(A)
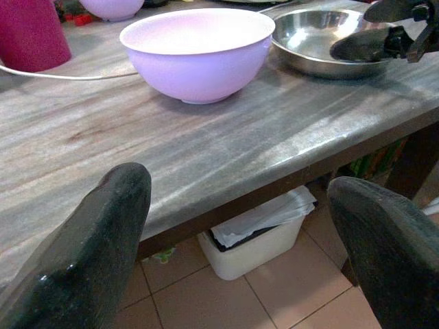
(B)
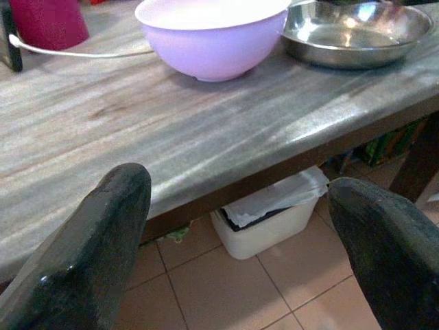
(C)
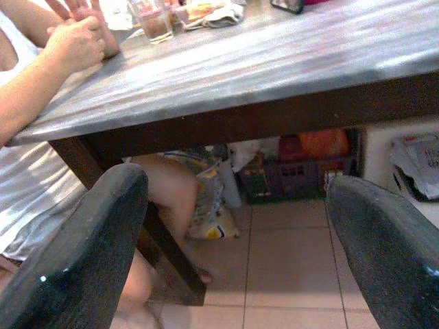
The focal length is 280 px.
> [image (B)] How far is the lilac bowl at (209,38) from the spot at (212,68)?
3.3 centimeters
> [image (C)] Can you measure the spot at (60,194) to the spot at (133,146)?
30.9 centimeters
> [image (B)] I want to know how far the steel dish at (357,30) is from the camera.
32.8 centimeters
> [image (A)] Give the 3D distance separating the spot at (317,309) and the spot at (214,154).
77.7 centimeters
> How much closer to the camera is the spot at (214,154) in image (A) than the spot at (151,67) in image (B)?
9.4 centimeters
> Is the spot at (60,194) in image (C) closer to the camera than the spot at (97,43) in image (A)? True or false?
false
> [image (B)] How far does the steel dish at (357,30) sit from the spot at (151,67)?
24.5 centimeters
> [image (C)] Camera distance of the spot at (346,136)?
92.7 centimeters
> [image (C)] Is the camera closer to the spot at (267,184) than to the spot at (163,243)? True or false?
false
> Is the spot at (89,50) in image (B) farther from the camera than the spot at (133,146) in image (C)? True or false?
false
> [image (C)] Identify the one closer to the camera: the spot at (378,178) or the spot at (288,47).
the spot at (288,47)
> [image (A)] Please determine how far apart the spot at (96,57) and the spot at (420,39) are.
38.7 centimeters
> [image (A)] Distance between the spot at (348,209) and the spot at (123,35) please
25.0 centimeters
